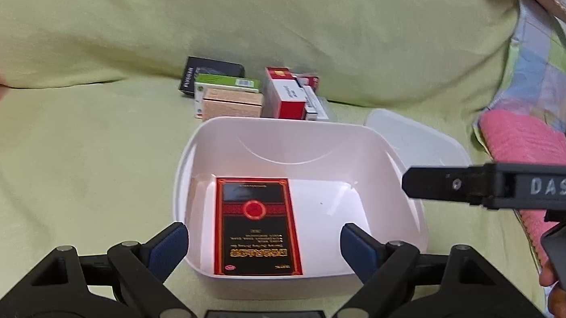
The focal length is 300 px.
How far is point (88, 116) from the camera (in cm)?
57.7
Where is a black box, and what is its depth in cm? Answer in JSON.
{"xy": [196, 66], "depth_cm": 61.0}
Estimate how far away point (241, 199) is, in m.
0.436
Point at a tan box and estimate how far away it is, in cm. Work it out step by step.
Location: (218, 102)
Edges: (201, 104), (262, 104)
Size in pixels = 262 − 201 = 61 px
Physical size ≈ 10.6 cm
Depth = focal length × physical size ÷ size in pixels = 300 × 10.6 ÷ 61 = 52.1 cm
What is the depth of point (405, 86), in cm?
65.9
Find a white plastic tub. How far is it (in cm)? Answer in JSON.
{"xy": [344, 173], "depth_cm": 48.6}
